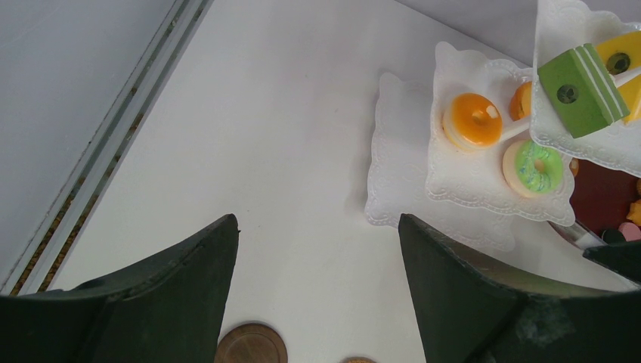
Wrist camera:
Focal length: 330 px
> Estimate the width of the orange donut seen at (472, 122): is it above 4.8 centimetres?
yes
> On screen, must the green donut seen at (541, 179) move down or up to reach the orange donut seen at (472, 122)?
up
